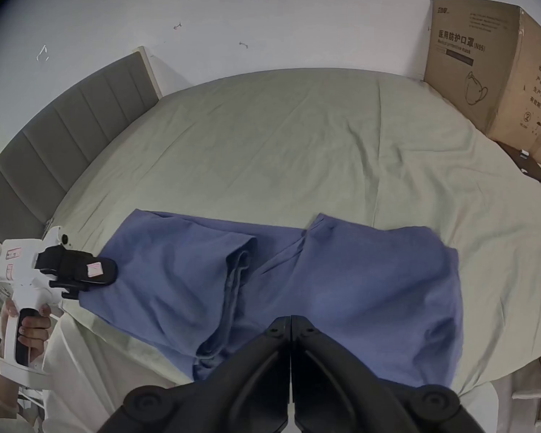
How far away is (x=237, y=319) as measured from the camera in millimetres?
193

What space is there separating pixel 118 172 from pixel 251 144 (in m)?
0.395

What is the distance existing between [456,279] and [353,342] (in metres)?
0.142

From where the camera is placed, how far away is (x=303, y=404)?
0.067 m

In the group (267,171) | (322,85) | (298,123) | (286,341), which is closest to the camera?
(286,341)

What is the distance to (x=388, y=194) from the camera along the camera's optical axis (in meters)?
0.266

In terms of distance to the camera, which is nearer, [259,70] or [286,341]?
[286,341]

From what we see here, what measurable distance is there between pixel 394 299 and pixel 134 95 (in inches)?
51.28

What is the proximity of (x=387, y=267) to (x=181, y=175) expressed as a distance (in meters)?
0.380

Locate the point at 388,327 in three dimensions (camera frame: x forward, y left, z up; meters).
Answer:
(0.151, -0.109, -0.103)

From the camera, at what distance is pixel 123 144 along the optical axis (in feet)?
2.040

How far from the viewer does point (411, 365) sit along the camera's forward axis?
12.5cm

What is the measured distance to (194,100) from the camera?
2.413 feet

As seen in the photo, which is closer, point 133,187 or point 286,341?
point 286,341

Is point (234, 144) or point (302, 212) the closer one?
point (302, 212)

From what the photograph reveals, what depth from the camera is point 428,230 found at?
8.21 inches

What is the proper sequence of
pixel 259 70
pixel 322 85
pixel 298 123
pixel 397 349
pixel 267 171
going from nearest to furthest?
pixel 397 349
pixel 267 171
pixel 298 123
pixel 322 85
pixel 259 70

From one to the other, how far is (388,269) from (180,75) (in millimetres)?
1336

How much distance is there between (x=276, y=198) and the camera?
29.6cm

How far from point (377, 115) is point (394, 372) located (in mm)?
519

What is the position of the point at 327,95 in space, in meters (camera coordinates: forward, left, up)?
(0.533, -0.162, 0.365)

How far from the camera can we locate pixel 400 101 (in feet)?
1.599

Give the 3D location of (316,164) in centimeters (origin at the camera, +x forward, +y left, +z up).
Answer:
(32.9, -7.4, 8.7)
